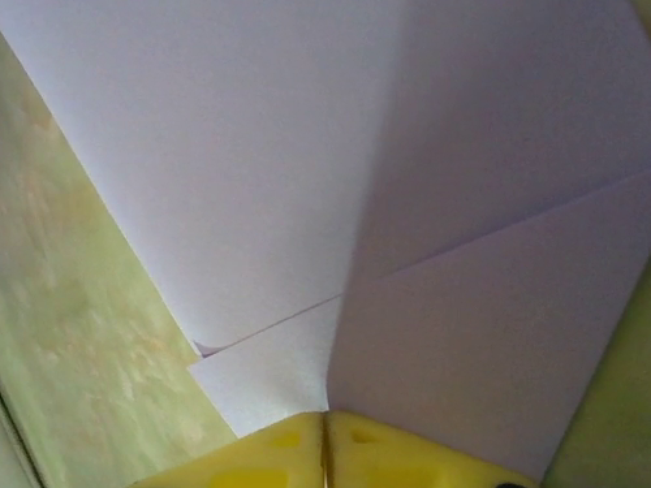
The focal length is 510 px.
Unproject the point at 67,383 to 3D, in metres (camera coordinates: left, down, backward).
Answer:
(0.118, 0.064, -0.229)

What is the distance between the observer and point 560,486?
64 mm

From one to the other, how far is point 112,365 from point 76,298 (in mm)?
26

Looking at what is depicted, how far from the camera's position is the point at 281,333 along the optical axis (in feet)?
0.31

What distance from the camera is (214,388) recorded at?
123mm

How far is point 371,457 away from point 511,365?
0.081 ft

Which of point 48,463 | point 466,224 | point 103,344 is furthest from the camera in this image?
point 48,463

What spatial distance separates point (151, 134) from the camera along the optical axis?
100 millimetres

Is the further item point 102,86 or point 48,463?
point 48,463

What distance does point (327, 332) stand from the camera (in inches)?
3.36

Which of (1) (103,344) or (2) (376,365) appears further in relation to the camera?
(1) (103,344)

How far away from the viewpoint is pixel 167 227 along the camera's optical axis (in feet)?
0.36

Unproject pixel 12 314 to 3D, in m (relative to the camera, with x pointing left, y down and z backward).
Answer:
(0.162, 0.036, -0.258)

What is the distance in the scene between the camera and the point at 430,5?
53mm

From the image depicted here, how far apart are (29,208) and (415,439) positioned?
159mm

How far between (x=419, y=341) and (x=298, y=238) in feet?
0.08

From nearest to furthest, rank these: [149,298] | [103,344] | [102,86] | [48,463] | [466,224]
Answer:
[466,224], [102,86], [149,298], [103,344], [48,463]

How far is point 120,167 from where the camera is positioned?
11.5cm

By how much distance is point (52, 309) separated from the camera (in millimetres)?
201

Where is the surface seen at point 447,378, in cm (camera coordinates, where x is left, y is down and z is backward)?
(-1.7, 1.9, -7.1)

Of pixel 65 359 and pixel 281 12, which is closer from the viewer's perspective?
pixel 281 12

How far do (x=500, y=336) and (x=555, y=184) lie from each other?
2.1 cm

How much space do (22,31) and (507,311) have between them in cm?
13.3
